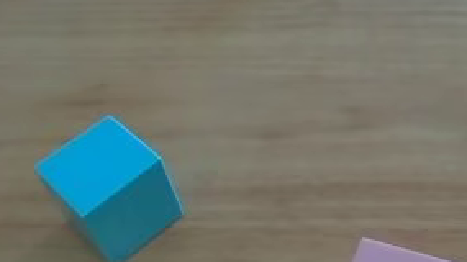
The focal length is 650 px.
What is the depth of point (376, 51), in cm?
27.3
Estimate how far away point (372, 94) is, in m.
0.26
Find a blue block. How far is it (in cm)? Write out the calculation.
Location: (113, 185)
Opposite edges: (77, 137), (151, 236)
Size in the image = √((151 - 77)² + (236 - 137)²) = 124 px
Physical size ≈ 4.0 cm
Depth = focal length × physical size / size in the image = 650 × 4.0 / 124 = 21.0 cm
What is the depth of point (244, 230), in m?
0.22
